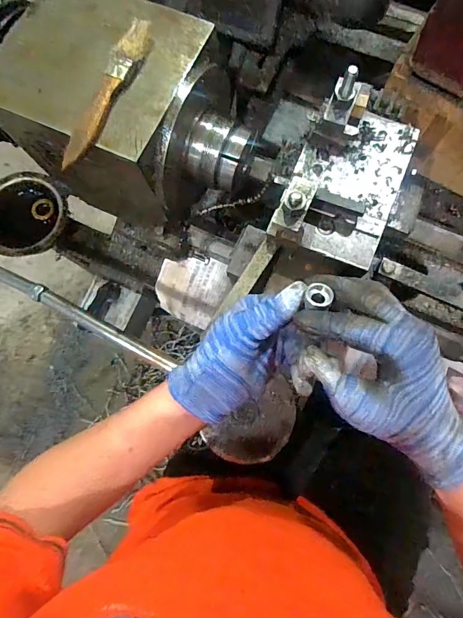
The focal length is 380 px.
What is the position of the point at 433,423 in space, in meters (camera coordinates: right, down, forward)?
(0.127, 0.071, 0.243)

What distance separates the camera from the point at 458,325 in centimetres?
45.6

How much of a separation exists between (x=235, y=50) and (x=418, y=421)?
21.88 inches

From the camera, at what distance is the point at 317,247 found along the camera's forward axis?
0.391m

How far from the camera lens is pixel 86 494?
328mm

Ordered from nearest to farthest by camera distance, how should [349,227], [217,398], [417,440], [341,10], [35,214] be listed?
[417,440]
[217,398]
[349,227]
[341,10]
[35,214]

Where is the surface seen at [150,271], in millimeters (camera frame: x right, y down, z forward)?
(-132, -62, 625)

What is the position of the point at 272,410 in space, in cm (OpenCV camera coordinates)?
(4.2, 10.1, 39.1)

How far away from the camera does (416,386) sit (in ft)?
0.775

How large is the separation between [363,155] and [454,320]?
8.99 inches

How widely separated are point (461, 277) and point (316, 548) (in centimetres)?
34.7

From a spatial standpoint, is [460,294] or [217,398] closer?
[217,398]

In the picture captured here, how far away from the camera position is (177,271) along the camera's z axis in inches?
22.98

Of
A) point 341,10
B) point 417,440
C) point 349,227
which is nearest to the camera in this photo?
point 417,440

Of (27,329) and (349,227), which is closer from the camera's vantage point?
(349,227)

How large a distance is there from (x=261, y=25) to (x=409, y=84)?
0.207m

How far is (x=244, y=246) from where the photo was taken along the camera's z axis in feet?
1.501

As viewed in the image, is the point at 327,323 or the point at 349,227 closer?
the point at 327,323

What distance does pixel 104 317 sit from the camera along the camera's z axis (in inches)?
26.33

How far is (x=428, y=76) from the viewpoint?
1.457ft

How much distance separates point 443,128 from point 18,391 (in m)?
1.392

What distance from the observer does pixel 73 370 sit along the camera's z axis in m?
1.330

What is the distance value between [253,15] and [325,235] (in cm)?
31.7
